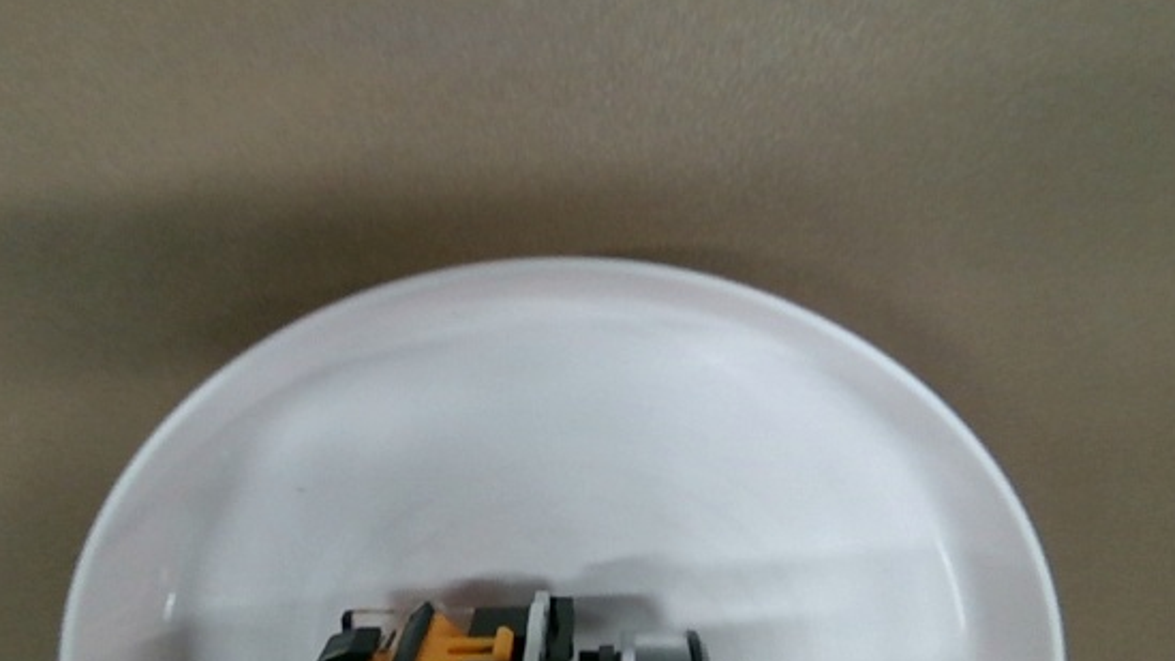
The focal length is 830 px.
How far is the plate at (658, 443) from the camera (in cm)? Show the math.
Real size: about 15.7 cm
Edges: (86, 546), (1035, 536)
Size in pixels = sqrt((1035 - 86)^2 + (546 - 536)^2) = 949 px
Depth = focal length * real size / size in pixels = 830 * 15.7 / 949 = 13.7 cm
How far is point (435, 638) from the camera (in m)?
0.140
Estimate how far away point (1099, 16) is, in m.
0.131
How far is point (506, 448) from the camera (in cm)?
14.5
